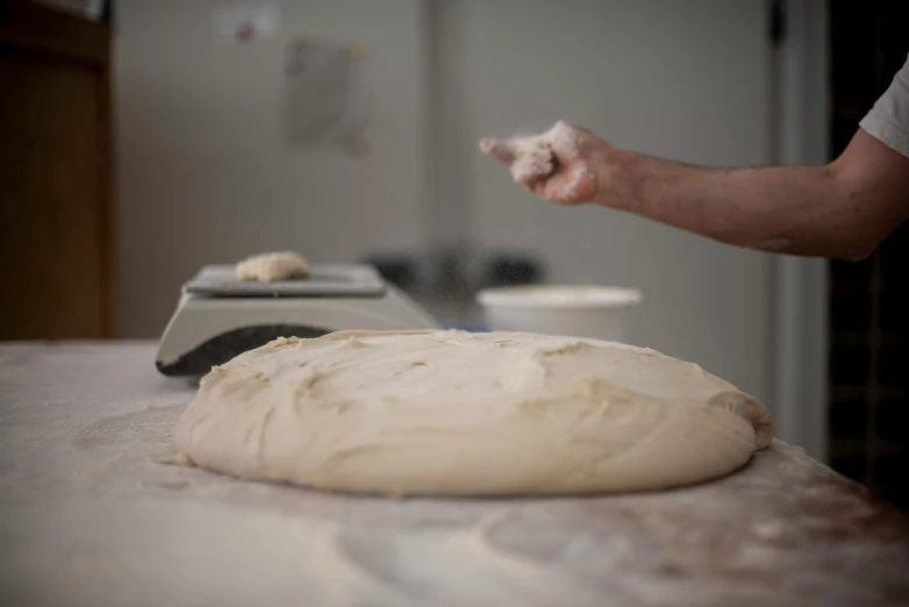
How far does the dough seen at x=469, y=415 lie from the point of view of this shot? It's roughly 3.6 ft from the lens.
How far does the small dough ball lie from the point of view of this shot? It's roughly 5.2 ft from the lens.
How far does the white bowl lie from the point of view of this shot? It's roughly 5.4 ft from the lens.
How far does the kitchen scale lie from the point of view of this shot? It's roughly 4.9 ft from the lens.
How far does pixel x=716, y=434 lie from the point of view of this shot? It's roughly 3.7 ft from the lens.
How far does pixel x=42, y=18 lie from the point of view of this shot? It's roughly 7.4 ft from the lens.
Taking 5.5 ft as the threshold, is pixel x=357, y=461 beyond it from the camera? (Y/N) N
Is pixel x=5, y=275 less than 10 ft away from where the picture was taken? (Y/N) Y
